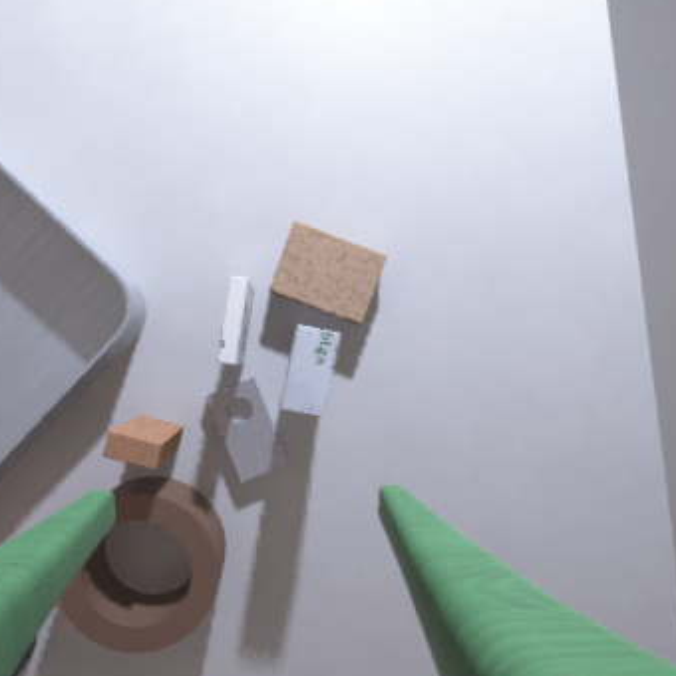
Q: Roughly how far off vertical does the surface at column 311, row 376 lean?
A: 90°
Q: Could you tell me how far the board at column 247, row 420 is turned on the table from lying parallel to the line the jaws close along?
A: 69°
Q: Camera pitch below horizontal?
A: 84°
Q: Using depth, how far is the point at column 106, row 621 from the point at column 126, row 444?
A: 13.4 centimetres
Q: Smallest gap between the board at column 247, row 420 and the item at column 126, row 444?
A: 2.6 centimetres
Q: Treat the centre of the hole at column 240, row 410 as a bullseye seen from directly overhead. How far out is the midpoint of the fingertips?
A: 2.6 centimetres
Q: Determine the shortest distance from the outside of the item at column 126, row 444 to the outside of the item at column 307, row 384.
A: 7.9 centimetres
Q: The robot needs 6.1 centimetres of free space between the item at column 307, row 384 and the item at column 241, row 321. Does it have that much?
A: no
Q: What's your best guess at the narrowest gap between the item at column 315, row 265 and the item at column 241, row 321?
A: 1.1 centimetres
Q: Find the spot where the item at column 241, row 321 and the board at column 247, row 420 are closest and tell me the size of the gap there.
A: 1.3 centimetres
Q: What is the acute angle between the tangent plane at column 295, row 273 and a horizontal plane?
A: 0°
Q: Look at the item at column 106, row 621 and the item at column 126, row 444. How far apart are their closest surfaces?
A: 2.5 centimetres
